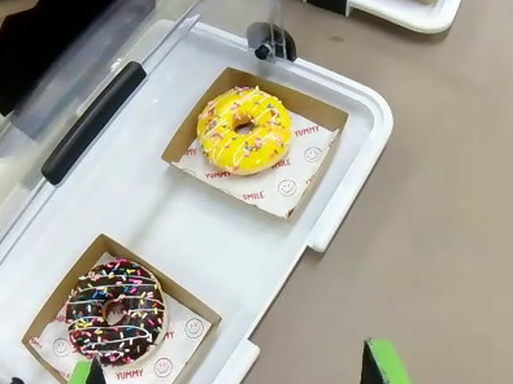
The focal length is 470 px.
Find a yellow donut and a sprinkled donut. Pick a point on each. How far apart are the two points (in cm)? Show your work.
Yellow donut: at (244, 152), depth ≈ 43.9 cm
Sprinkled donut: at (114, 310), depth ≈ 39.1 cm
Offset across the image ≈ 18.1 cm
Depth offset = 43.9 − 39.1 = 4.8 cm
Total distance = √(offset across the image² + depth offset²) = √(18.1² + 4.8²) = 18.7 cm
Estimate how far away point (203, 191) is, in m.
0.461
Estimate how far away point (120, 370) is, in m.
0.395
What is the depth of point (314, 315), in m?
0.409
